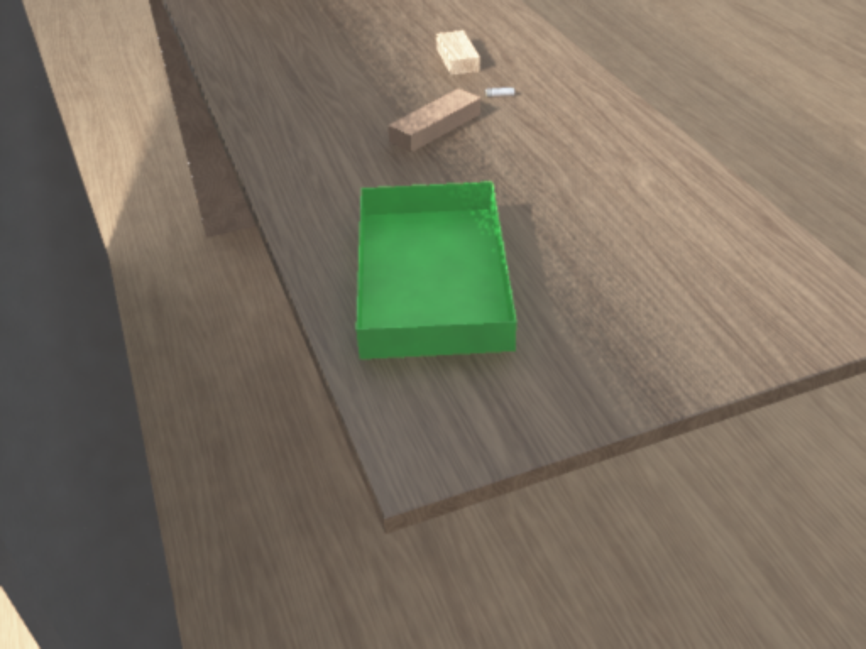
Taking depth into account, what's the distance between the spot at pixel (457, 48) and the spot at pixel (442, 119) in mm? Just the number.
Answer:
278
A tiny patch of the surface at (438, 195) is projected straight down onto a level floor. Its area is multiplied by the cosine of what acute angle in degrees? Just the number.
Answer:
90
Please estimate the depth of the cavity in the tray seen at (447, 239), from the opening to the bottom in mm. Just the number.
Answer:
46
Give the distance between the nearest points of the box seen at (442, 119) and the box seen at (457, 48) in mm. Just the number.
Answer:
119
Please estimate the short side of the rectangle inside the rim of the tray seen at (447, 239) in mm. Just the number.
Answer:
187
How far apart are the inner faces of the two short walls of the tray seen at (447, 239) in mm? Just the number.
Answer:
307
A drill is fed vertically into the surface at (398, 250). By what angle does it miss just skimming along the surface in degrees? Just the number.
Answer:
90
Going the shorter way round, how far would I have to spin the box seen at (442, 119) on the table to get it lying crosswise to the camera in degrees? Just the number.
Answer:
46
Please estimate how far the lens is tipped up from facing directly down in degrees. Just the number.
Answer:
49
